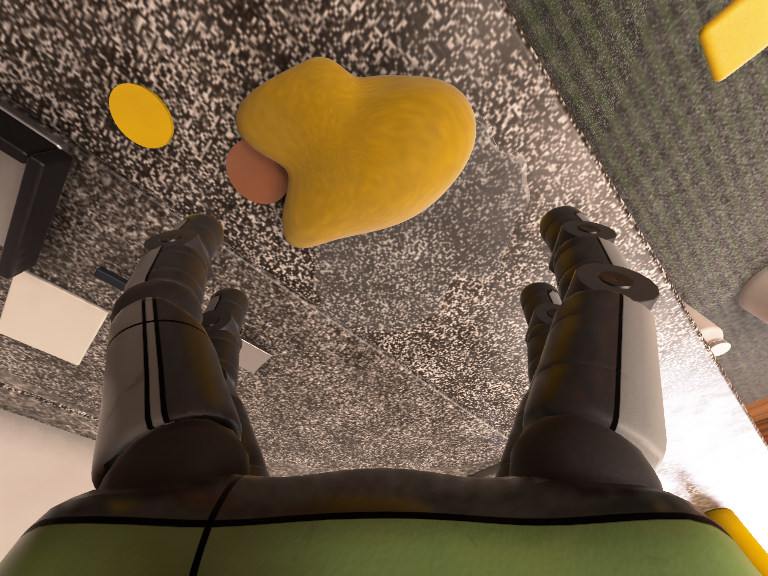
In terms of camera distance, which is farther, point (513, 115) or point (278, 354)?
point (278, 354)

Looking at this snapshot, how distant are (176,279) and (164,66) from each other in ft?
0.906

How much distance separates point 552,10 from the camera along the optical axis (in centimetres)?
90.2

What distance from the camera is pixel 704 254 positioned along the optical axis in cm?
137.5

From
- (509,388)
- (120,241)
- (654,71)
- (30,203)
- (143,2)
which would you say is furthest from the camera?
(654,71)

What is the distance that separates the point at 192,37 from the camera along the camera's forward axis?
23.8 cm

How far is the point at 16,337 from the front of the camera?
1.353 ft

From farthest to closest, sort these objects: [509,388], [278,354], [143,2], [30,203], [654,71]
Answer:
1. [654,71]
2. [509,388]
3. [278,354]
4. [30,203]
5. [143,2]

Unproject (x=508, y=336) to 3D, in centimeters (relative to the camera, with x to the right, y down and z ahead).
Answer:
(17.6, 6.9, 42.2)

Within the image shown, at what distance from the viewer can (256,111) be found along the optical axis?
0.819ft

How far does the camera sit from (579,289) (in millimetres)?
74

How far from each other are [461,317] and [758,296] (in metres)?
1.947

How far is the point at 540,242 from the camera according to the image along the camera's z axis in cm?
34.0

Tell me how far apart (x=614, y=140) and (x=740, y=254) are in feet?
3.023

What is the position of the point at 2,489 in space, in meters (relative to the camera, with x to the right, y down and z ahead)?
(-0.593, 0.313, 0.465)

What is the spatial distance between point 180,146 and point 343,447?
0.554 m

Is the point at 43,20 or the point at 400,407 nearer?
the point at 43,20

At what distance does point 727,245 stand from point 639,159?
68.0 cm

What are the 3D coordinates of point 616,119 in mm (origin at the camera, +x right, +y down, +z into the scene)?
(829, -601, 1066)

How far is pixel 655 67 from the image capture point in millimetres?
982

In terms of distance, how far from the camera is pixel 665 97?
40.51 inches

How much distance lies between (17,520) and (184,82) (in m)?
0.690

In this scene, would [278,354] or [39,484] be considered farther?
[39,484]
